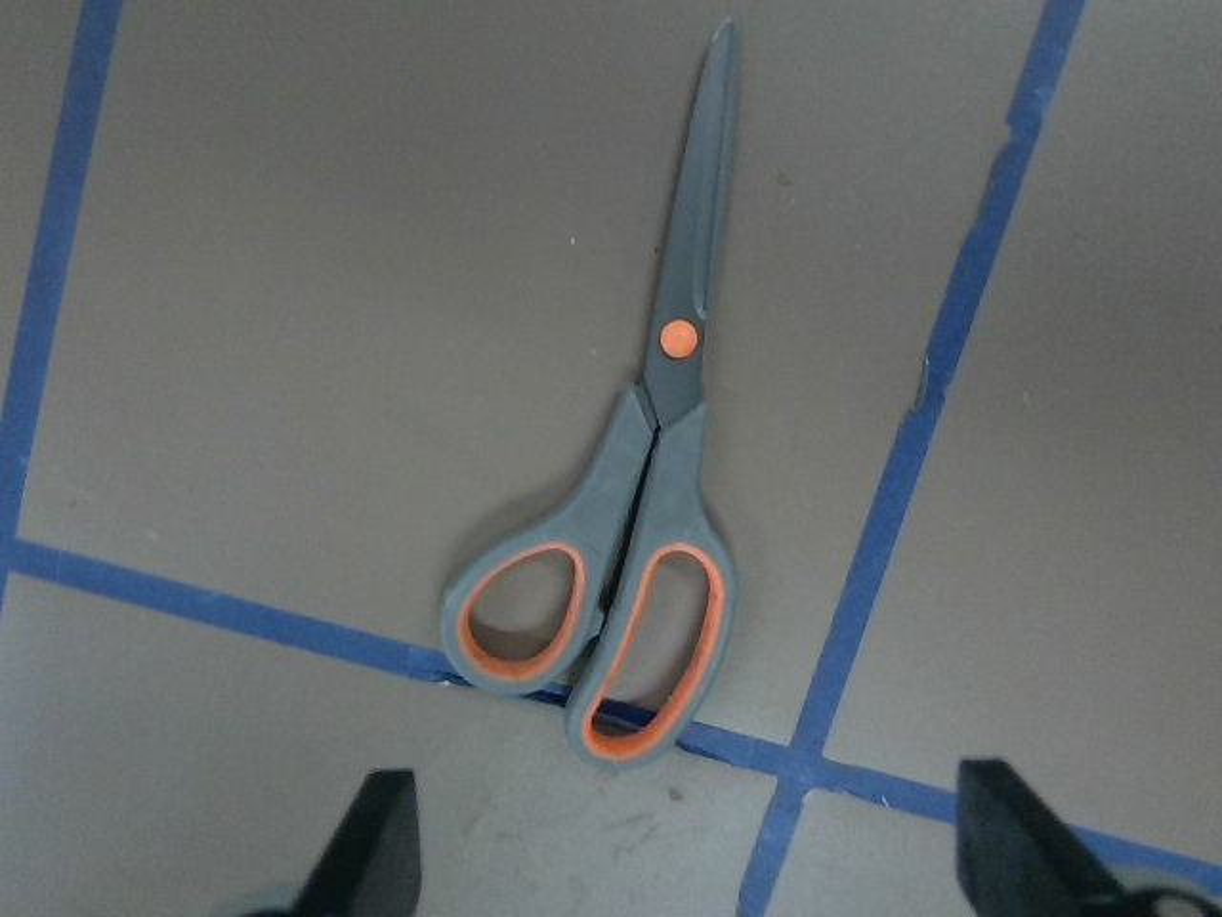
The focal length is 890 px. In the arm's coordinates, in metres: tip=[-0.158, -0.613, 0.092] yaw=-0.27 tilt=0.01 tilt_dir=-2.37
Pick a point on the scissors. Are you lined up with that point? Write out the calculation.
Scissors: pixel (634, 514)
Spot straight below the gripper: (660, 624)
Error right in the image ≈ -0.007 m
Error up in the image ≈ 0.032 m
Image right, in the arm's axes = (cos(yaw), sin(yaw)) = (cos(-0.27), sin(-0.27)) = (0.964, -0.267)
Image up, in the arm's axes = (-sin(yaw), cos(yaw)) = (0.267, 0.964)
Move = error right × image right + error up × image up = -0.007 × (0.964, -0.267) + 0.032 × (0.267, 0.964) = (0.002, 0.033) m
New position = tip + move = (-0.158, -0.613) + (0.002, 0.033) = (-0.156, -0.580) m
Distance to move = √(0.002² + 0.033²) = 0.033 m
Lined up (within 0.02 m)? 0.033 ≥ 0.02, so no
